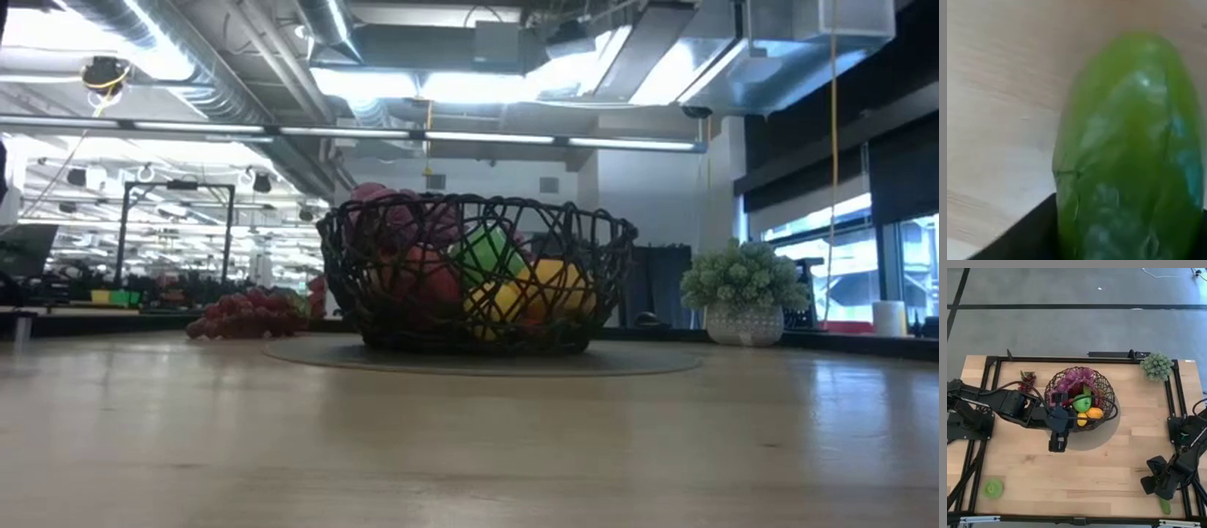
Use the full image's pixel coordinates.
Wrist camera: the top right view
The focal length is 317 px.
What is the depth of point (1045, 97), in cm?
8.5
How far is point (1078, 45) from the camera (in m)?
0.08
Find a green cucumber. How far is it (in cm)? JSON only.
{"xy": [1131, 161], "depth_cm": 6.8}
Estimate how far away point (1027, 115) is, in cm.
8.9
